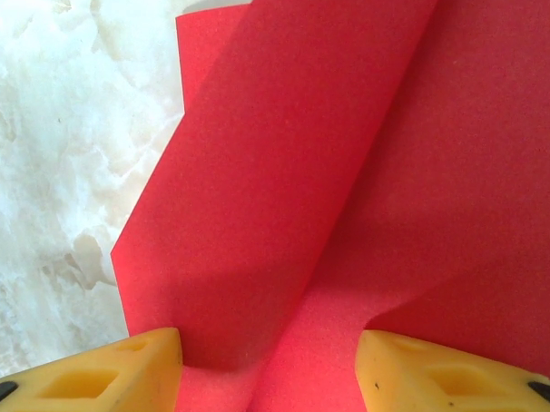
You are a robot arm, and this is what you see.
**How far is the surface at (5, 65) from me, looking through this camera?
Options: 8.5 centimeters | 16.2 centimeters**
16.2 centimeters

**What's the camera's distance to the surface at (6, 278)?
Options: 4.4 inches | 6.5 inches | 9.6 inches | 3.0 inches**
9.6 inches

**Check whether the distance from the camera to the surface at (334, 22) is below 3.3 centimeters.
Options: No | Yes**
No

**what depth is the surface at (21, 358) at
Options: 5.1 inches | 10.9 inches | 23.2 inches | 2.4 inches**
10.9 inches

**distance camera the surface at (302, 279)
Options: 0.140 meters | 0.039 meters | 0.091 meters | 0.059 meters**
0.091 meters

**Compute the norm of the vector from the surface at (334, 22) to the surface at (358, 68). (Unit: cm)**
1.0 centimeters

